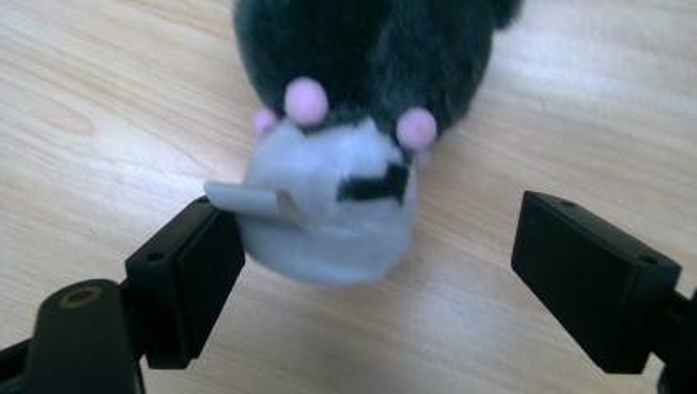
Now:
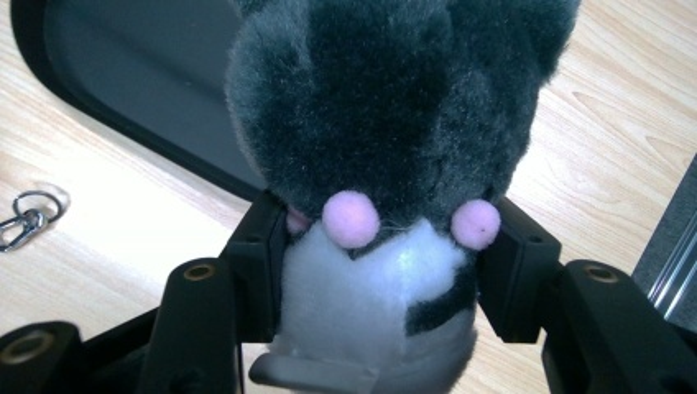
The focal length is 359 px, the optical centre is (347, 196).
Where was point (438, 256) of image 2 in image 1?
moved
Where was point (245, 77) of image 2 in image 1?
moved
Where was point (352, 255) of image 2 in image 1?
moved
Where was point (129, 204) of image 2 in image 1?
out of view
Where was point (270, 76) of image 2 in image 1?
moved
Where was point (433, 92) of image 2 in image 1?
moved
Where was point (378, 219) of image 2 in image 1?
moved
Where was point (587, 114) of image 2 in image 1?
out of view
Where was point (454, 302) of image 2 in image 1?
on the gripper
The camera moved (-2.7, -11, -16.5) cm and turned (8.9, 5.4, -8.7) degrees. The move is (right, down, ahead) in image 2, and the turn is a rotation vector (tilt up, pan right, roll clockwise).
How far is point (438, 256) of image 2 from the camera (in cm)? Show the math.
Same point in image 1: it moved, so can't triangulate
Depth ≈ 7.7 cm
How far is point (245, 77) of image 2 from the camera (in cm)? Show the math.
Same point in image 1: it moved, so can't triangulate
Depth ≈ 7.0 cm
